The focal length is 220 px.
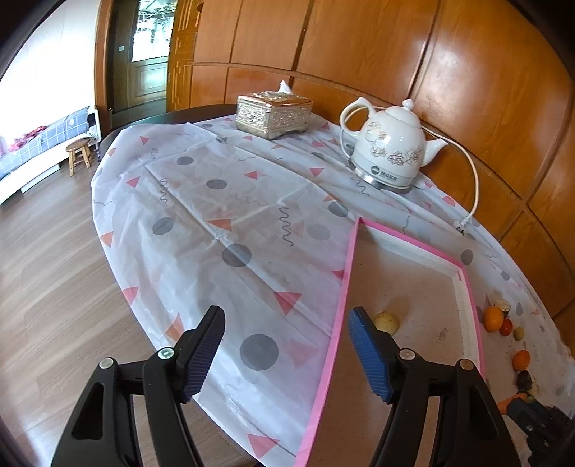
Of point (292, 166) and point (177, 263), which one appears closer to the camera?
point (177, 263)

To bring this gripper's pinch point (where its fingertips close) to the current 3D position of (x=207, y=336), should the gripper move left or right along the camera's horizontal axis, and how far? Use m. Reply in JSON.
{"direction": "left", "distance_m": 0.034}

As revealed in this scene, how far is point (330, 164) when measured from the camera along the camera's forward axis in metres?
0.417

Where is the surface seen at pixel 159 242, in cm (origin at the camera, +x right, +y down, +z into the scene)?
(-14.0, -0.8, 21.7)

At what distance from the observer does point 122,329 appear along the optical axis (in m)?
0.167

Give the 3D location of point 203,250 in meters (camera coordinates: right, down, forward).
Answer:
(-0.086, 0.000, 0.219)

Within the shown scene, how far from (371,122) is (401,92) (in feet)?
0.615

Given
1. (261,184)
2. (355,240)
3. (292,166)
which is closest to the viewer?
(355,240)

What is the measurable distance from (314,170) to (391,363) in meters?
0.374

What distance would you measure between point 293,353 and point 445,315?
0.203 metres

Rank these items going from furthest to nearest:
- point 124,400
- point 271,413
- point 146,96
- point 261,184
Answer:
point 146,96 > point 261,184 > point 271,413 > point 124,400

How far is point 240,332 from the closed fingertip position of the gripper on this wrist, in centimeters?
6.5

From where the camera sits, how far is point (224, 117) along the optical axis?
54.7 cm

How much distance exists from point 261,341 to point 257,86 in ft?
2.801

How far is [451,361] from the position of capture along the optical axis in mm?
174

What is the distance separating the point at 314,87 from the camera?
0.539 m

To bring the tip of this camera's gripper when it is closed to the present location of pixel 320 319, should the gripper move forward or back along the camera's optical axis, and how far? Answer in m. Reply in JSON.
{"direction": "forward", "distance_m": 0.062}

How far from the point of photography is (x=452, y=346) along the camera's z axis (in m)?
0.187

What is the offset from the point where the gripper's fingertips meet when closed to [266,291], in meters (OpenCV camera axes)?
(-0.018, 0.004, 0.071)

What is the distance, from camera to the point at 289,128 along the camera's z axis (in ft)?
1.596

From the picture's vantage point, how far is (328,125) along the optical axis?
0.567 metres

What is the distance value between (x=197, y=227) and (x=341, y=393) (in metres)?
0.224

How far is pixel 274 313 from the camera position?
188 millimetres

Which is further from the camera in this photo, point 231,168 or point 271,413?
point 231,168

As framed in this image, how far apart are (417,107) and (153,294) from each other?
63.1 cm

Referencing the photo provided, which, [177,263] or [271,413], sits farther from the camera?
[177,263]

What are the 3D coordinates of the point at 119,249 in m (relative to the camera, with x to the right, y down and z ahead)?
(-0.200, 0.000, 0.211)
